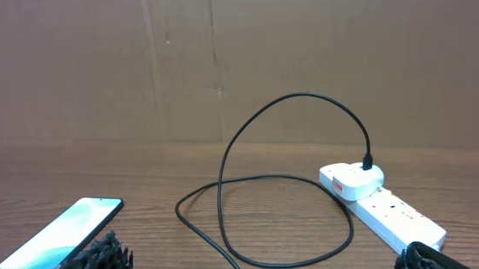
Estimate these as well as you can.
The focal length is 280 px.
1. how much to nudge the hand left or right for the phone
left 10.6 in
2. How far from the camera would you say the phone is?
about 14.5 in
